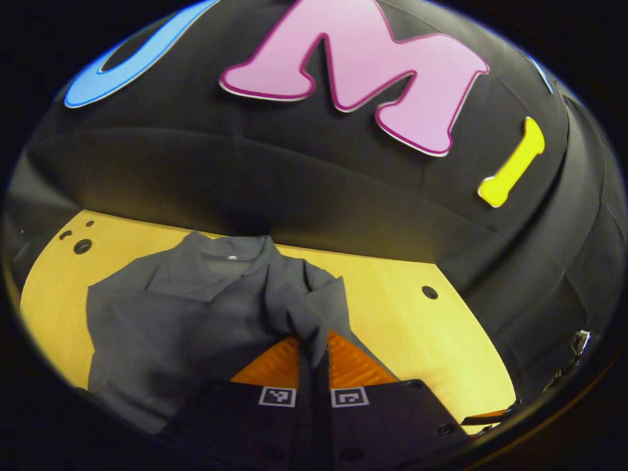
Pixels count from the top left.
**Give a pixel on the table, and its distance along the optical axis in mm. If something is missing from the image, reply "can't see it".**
(400, 314), 355 mm

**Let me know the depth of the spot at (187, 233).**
about 394 mm

